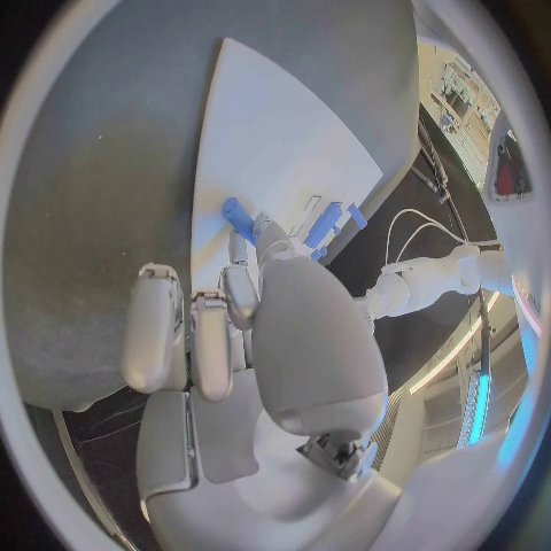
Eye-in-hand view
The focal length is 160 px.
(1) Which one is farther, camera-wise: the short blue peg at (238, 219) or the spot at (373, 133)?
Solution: The spot at (373, 133).
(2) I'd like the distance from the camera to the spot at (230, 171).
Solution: Approx. 8.8 cm.
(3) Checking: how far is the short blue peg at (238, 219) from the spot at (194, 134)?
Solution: Approx. 5.6 cm.
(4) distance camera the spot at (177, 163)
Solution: Approx. 6.7 cm.
